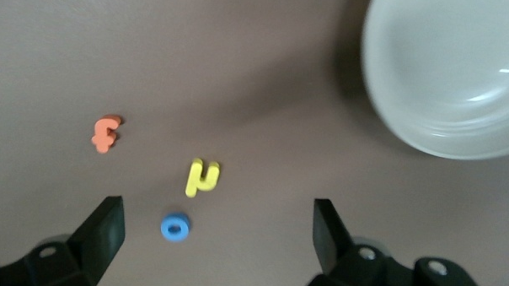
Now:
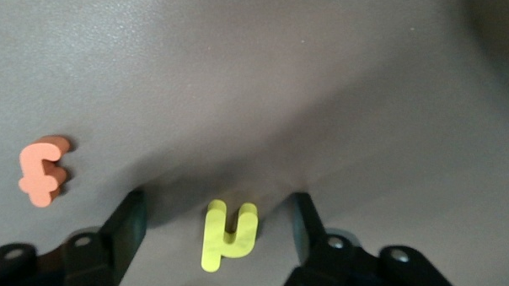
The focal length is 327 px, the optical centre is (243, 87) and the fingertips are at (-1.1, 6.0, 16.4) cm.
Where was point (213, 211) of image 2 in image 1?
[196, 164]
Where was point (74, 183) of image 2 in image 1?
[120, 141]
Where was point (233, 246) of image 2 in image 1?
[204, 184]
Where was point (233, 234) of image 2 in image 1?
[205, 178]
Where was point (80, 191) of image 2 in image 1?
[123, 145]
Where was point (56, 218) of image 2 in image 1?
[108, 159]
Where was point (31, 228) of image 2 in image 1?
[94, 164]
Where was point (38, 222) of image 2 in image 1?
[98, 161]
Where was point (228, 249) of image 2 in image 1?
[201, 185]
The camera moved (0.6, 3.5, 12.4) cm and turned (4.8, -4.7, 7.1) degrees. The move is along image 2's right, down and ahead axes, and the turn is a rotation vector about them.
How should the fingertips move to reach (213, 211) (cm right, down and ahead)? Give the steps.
Match in image 1: (196, 164)
Lens distortion: small
With the camera's turn undone = (196, 164) rotated by (-4.8, 4.7, -7.1) degrees = (234, 197)
Disparity in x = 234 - 213 = 21 px
Pixels from centre = 234 - 243 = -9 px
Depth = (focal length * move right - pixels from centre * move ahead) / disparity = (327 * 0.6 - (-9) * 12.4) / 21 = (196.2 - (-111.6)) / 21 = 307.8 / 21 = 14.7 cm
Right of the camera = (x - centre x) * depth / focal length = (213 - 243) * 14.7 / 327 = -1.3 cm
Down from the camera = (y - centre y) * depth / focal length = (211 - 87) * 14.7 / 327 = 5.6 cm
Offset = (right, down, depth) - fingertips = (-1.3, 5.6, 14.7) - (-1.1, 6.0, 16.4) = (-0.2, -0.4, -1.7) cm
Between the fingers? yes
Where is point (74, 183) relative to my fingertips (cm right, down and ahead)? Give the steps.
Match in image 1: (120, 141)
Lens distortion: small
With the camera's turn undone = (120, 141) rotated by (-4.8, 4.7, -7.1) degrees = (157, 181)
Disparity in x = 157 - 74 = 83 px
Pixels from centre = 157 - 243 = -86 px
Depth = (focal length * move right - pixels from centre * move ahead) / disparity = (327 * 0.6 - (-86) * 12.4) / 83 = (196.2 - (-1066.4)) / 83 = 1262.6 / 83 = 15.2 cm
Right of the camera = (x - centre x) * depth / focal length = (74 - 243) * 15.2 / 327 = -7.9 cm
Down from the camera = (y - centre y) * depth / focal length = (183 - 87) * 15.2 / 327 = 4.5 cm
Offset = (right, down, depth) - fingertips = (-7.9, 4.5, 15.2) - (-1.1, 6.0, 16.4) = (-6.8, -1.5, -1.2) cm
Between the fingers? no
